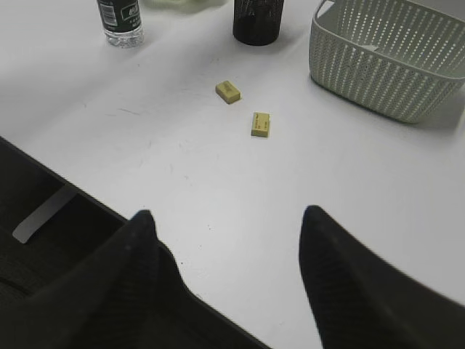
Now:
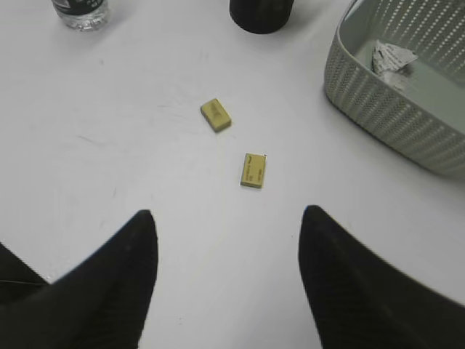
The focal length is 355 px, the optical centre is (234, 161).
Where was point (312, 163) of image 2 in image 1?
[307, 121]
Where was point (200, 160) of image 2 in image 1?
[217, 121]
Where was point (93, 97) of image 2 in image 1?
[132, 85]
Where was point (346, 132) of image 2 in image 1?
[331, 101]
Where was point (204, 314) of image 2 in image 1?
[228, 222]
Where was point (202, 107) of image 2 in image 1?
[217, 86]
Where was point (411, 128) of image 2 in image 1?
[377, 77]
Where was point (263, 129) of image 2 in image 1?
[265, 100]
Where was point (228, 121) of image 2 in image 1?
[238, 94]
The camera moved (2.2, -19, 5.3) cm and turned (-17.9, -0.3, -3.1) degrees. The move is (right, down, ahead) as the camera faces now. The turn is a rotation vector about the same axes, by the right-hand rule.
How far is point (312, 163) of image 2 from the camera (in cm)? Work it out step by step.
Same point in image 1: (307, 121)
Lens distortion: small
Corrected for the turn = (307, 121) rotated by (17.9, 0.3, 3.1) degrees = (321, 5)
Parallax in y = 5 − 163 = -158 px
Pixels from centre = 5 − 161 = -156 px
Depth = (focal length × move down − pixels from centre × move ahead) ÷ parallax = (355 × (-19) − (-156) × 5.3) ÷ (-158) = (-6745 − (-826.8)) ÷ (-158) = -5918.2 ÷ (-158) = 37.5 cm
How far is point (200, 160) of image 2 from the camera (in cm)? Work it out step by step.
Same point in image 1: (217, 121)
Lens distortion: small
Corrected for the turn = (217, 121) rotated by (17.9, 0.3, 3.1) degrees = (223, 0)
Parallax in y = 0 − 160 = -160 px
Pixels from centre = 0 − 161 = -161 px
Depth = (focal length × move down − pixels from centre × move ahead) ÷ parallax = (355 × (-19) − (-161) × 5.3) ÷ (-160) = (-6745 − (-853.3)) ÷ (-160) = -5891.7 ÷ (-160) = 36.8 cm
